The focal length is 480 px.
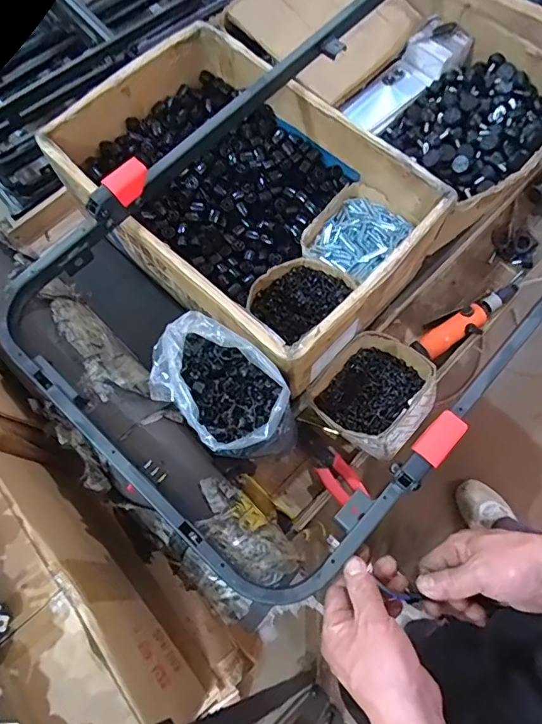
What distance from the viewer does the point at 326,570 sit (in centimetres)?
45.9

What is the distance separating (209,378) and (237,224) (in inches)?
13.57

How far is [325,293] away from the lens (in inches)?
28.71

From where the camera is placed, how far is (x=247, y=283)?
766mm

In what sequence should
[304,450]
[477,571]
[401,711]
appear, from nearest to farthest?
[401,711] → [477,571] → [304,450]

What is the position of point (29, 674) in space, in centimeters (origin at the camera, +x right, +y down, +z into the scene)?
(-21.1, 27.3, 42.1)

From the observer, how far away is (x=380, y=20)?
0.87 m

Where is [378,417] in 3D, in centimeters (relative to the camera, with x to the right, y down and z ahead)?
(15.7, 8.1, 70.0)

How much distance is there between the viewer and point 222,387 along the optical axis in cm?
60.2

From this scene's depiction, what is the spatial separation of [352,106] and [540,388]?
0.91 m

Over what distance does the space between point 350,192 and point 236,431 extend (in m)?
0.46

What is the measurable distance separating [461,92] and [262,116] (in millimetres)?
352

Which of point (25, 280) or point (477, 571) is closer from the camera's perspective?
point (477, 571)

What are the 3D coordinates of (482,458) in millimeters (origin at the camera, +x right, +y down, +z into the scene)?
(595, 270, 1353)

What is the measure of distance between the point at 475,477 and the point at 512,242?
2.446ft

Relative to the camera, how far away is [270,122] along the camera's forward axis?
2.717ft

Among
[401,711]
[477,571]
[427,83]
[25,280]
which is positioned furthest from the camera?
[427,83]

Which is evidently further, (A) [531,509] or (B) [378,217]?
(A) [531,509]

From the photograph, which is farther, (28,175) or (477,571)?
(28,175)

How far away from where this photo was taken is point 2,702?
416 millimetres

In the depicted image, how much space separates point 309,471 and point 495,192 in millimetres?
498

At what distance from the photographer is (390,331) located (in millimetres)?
829

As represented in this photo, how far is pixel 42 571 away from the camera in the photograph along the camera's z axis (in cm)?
44.3
